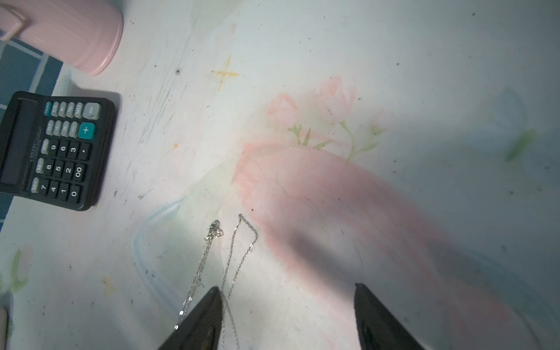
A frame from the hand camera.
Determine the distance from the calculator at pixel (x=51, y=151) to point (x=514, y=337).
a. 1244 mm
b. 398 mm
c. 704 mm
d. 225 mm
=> b.
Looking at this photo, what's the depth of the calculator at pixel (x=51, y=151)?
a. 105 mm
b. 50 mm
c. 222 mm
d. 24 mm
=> c.
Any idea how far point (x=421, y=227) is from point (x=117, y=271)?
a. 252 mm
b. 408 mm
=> a.
